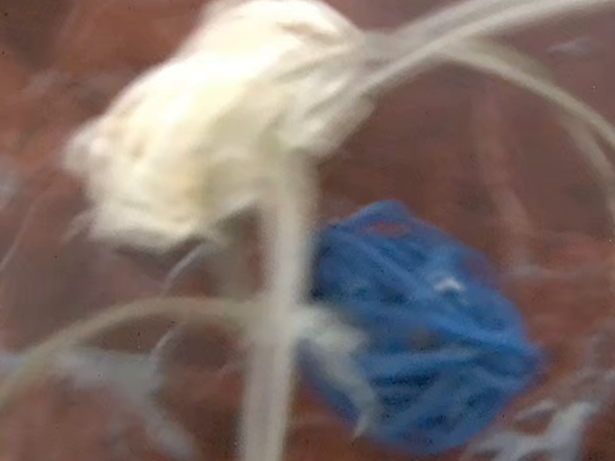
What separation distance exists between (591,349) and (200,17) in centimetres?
7.8

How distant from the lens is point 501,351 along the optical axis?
3.70 inches

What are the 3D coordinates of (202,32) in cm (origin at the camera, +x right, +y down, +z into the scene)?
(-1.6, -2.9, 10.1)

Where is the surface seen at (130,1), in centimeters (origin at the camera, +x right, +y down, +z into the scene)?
(-2.7, -3.4, 10.2)

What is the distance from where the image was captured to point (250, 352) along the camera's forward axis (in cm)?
10.4

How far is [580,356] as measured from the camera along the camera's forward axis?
9.5 cm

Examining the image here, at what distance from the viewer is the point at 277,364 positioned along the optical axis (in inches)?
4.07

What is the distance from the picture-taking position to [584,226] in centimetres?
9.3

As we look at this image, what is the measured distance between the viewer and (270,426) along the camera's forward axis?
0.105 m

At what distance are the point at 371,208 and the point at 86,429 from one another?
54 millimetres

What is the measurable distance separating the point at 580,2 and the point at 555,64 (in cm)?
1.0

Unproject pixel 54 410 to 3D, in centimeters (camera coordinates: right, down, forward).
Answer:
(-3.7, 2.5, 11.0)

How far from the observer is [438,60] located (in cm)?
9.4

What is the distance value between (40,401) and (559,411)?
0.263 feet

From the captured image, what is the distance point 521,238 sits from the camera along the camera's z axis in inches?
3.73

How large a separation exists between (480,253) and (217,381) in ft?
0.146

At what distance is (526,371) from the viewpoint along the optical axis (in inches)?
3.74

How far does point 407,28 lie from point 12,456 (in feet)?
0.283
